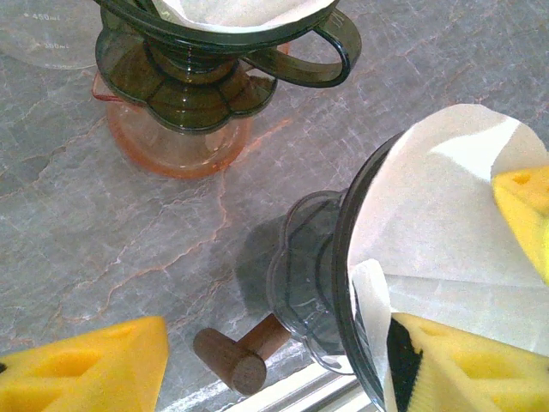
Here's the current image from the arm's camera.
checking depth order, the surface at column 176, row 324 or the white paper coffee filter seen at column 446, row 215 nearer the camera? The white paper coffee filter seen at column 446, row 215 is closer to the camera.
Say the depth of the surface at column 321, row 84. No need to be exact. Its depth is about 14 centimeters.
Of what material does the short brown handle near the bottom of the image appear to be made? The short brown handle appears to be made of wood.
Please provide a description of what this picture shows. The picture shows two dark, see-through coffee drippers lined with white paper filters above a grey, veined surface, with yellow gripper fingers visible at the edges.
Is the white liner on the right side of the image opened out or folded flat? Opened out
